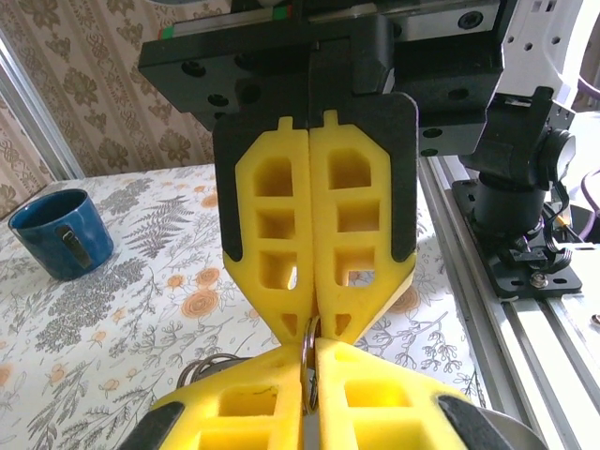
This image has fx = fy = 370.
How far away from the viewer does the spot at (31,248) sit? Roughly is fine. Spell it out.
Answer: four hundred twenty-four millimetres
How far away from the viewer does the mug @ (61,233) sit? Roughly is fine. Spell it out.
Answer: four hundred ten millimetres
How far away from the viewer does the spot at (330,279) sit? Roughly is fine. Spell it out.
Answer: ninety-five millimetres
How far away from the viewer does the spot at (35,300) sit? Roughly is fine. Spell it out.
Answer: four hundred thirty-five millimetres
